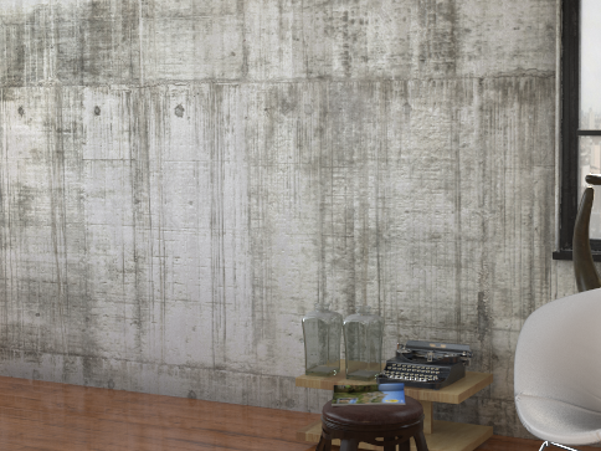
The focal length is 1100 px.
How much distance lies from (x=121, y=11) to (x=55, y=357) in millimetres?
2198

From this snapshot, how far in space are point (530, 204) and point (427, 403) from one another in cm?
112

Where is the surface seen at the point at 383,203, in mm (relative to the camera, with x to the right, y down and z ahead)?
(444, -120, 5896)

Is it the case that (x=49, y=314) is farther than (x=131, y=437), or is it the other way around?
(x=49, y=314)

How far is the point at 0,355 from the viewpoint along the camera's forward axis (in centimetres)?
736

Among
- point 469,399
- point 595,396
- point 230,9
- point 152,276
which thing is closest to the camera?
point 595,396

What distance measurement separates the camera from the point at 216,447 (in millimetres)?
5610

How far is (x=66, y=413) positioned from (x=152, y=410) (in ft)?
1.55

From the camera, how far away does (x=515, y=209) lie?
553 cm

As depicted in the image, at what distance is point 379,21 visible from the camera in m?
5.82

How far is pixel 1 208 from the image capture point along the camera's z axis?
7248mm

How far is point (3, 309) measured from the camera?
7313mm

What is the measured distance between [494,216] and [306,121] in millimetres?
1211

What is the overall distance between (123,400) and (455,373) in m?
2.21

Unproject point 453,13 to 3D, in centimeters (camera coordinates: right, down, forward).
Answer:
(79, -110, 560)

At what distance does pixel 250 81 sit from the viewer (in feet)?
20.5

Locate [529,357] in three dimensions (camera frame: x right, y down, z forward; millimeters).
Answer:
(863, 497, 4104)

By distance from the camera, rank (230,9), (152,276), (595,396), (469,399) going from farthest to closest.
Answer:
(152,276)
(230,9)
(469,399)
(595,396)

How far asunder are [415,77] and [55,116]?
244 cm

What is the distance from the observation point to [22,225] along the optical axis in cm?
717

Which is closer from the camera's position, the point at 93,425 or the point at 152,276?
the point at 93,425

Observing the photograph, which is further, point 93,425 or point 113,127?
point 113,127

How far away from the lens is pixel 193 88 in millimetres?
6442
